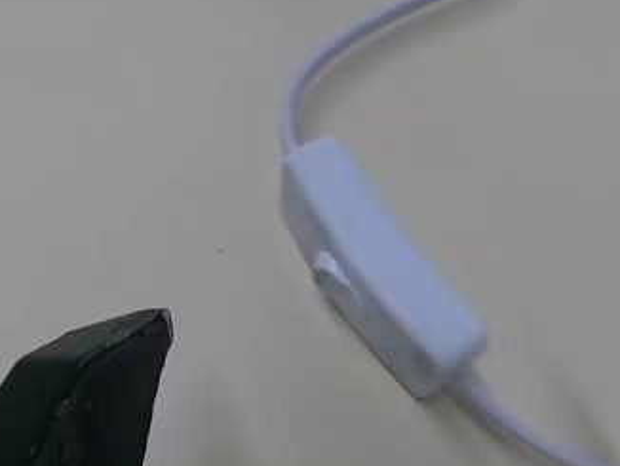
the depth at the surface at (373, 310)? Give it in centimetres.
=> ~15.3 centimetres
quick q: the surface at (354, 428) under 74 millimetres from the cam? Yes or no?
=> no
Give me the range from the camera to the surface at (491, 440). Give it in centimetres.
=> ~15.7 centimetres
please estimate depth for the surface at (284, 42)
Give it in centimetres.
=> ~19.8 centimetres
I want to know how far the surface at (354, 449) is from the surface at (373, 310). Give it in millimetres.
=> ~29 millimetres
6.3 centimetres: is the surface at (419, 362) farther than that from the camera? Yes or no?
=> yes
